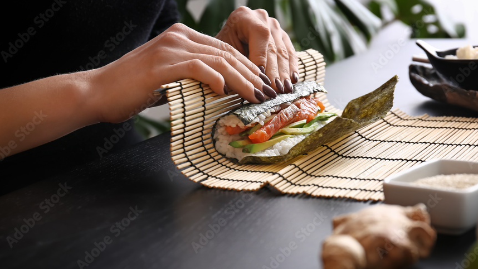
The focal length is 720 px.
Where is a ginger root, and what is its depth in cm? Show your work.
Pixel: (376, 243)
Endpoints: (323, 263), (430, 221)
Apparent size = √((430 - 323)² + (263 - 221)²) = 115 px
Physical size ≈ 6.9 cm
Distance = focal length × physical size / apparent size = 720 × 6.9 / 115 = 43.2 cm
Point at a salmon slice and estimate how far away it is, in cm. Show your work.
Pixel: (275, 124)
Endpoints: (251, 141), (298, 107)
Apparent size = √((298 - 251)² + (141 - 107)²) = 58 px
Physical size ≈ 5.3 cm
Distance = focal length × physical size / apparent size = 720 × 5.3 / 58 = 65.8 cm
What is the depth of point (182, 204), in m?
0.558
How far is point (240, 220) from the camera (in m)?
0.526
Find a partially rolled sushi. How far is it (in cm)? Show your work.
Pixel: (290, 125)
Endpoints: (215, 143), (392, 98)
Apparent size = √((392 - 215)² + (143 - 98)²) = 183 px
Physical size ≈ 16.5 cm
Distance = focal length × physical size / apparent size = 720 × 16.5 / 183 = 64.9 cm
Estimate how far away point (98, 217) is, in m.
0.547
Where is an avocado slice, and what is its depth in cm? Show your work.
Pixel: (263, 144)
Endpoints: (243, 151), (291, 135)
Apparent size = √((291 - 243)² + (151 - 135)²) = 51 px
Physical size ≈ 4.5 cm
Distance = focal length × physical size / apparent size = 720 × 4.5 / 51 = 63.5 cm
